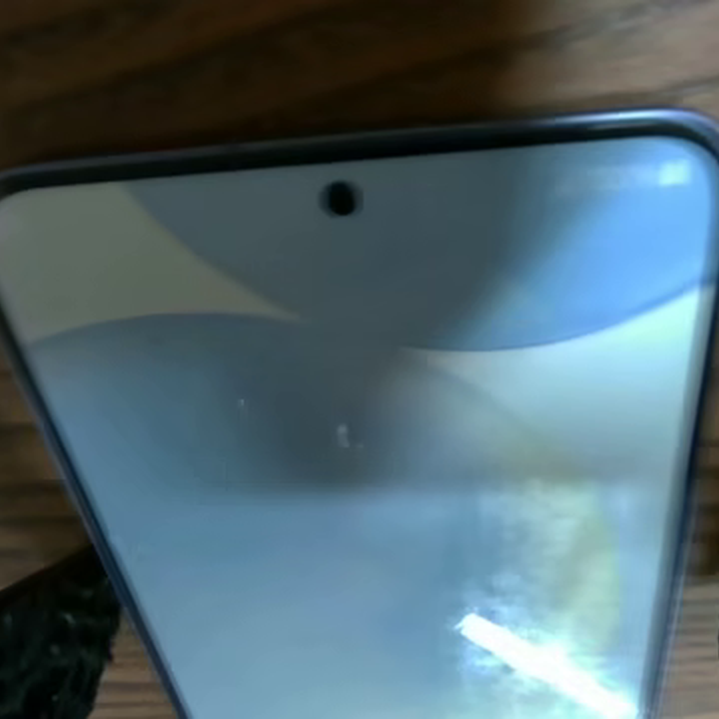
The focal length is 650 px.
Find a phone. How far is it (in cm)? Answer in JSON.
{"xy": [358, 332], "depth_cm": 7.1}
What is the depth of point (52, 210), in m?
0.06
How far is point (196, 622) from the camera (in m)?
0.09
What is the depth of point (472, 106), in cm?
6.7
